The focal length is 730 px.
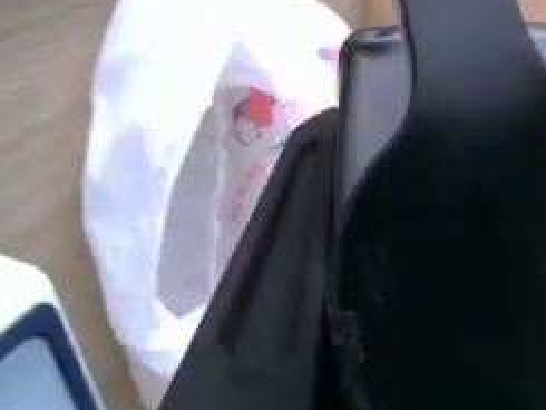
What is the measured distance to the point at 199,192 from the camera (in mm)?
558

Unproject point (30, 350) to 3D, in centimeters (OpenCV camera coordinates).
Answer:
(-10.5, 6.4, 34.4)

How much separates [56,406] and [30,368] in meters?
0.028

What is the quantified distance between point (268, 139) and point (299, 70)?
0.246 ft

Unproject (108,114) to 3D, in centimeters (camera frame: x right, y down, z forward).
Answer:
(-8.7, -5.0, 41.2)

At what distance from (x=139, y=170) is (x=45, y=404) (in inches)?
4.75

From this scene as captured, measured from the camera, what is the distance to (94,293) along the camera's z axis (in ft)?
1.556

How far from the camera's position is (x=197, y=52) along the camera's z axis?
400mm

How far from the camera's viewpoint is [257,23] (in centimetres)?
47.5

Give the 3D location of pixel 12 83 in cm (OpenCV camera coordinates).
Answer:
(-12.8, -6.1, 38.6)

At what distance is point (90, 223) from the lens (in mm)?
408

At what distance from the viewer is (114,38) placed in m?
0.420

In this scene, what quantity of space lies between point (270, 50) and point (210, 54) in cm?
11.0

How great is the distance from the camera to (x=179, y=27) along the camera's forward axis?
0.407 meters

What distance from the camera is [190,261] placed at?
22.33 inches

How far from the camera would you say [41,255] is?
0.429 metres
